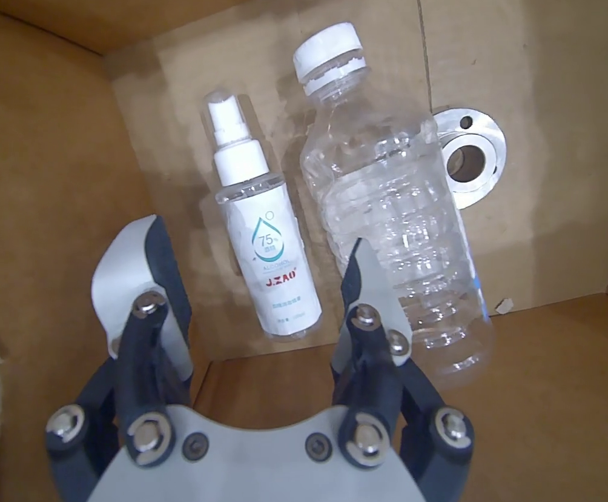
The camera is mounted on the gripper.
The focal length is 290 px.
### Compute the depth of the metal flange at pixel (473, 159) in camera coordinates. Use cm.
17.2 centimeters

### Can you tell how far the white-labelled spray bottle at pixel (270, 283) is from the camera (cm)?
15.6 centimeters

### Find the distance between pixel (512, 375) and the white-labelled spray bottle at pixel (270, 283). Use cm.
13.7 centimeters

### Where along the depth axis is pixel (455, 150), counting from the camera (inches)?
6.7 inches

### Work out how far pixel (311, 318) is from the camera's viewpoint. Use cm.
16.9 centimeters

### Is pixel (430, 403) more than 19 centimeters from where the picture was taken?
no

